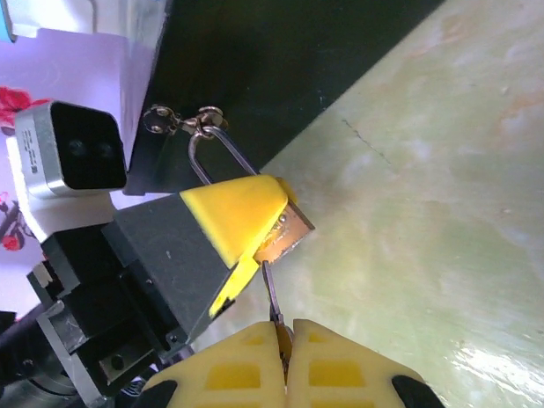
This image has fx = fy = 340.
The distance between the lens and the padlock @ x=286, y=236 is 14.7 cm.
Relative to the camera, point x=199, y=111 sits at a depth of 15.3 cm.
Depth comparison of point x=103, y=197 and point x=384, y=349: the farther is point x=103, y=197.
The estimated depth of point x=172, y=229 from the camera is 13.5 cm.
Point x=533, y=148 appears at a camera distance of 9.2 cm.
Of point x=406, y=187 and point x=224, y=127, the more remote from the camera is point x=224, y=127.
